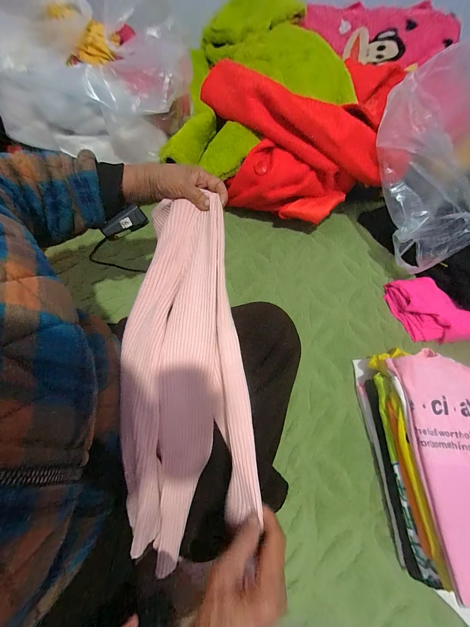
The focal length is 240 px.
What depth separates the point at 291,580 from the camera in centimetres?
32.7

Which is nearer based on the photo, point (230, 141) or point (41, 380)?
point (41, 380)

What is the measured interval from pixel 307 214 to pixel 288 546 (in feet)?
2.104

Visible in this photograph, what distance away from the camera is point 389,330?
1.659ft

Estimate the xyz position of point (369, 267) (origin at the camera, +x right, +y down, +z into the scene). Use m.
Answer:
(0.332, -0.114, 0.581)

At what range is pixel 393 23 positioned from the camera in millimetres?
636

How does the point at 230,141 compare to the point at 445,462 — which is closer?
the point at 445,462

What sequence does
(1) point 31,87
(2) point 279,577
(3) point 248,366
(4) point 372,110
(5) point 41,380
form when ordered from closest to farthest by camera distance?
1. (5) point 41,380
2. (2) point 279,577
3. (3) point 248,366
4. (1) point 31,87
5. (4) point 372,110

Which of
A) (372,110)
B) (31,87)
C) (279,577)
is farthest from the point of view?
(372,110)

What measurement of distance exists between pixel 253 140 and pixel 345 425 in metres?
0.596

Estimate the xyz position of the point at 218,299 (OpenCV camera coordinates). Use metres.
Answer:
(-0.021, -0.019, 0.314)

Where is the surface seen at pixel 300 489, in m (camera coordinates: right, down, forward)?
(0.102, 0.276, 0.371)

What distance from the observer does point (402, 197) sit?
0.495 m

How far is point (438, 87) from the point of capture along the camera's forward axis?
0.489 meters

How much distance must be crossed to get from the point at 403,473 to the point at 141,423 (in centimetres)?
36.7

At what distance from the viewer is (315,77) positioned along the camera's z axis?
0.469 meters

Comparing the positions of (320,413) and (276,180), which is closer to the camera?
(320,413)

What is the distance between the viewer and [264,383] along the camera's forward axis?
368 mm

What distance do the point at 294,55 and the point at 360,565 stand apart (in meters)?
0.904

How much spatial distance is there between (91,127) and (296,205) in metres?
0.458

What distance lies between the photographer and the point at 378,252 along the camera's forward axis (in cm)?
61.2

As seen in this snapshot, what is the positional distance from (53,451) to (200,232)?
0.301 metres

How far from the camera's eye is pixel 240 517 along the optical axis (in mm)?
257
